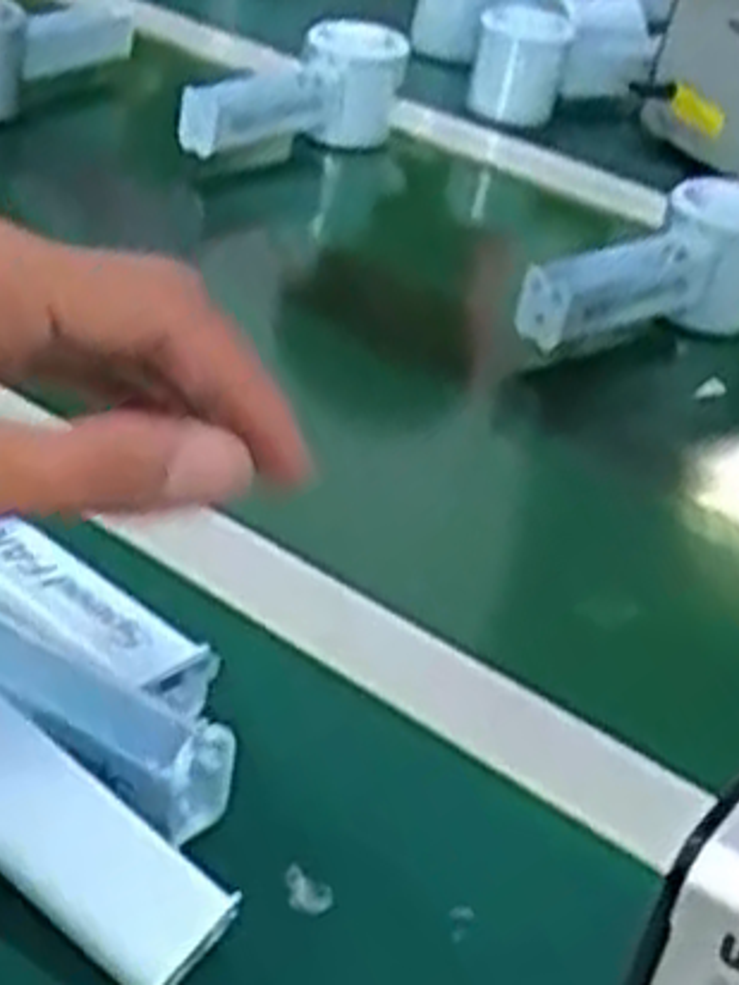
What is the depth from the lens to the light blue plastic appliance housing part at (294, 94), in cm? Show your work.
Edges: (182, 94), (404, 79)
Physical size across the view ≈ 12.5 cm
Apparent size = sqrt((404 - 182)^2 + (94 - 79)^2) = 223 px
Focal length ≈ 1650 px
Depth = focal length * physical size / apparent size = 1650 * 12.5 / 223 = 92.5 cm
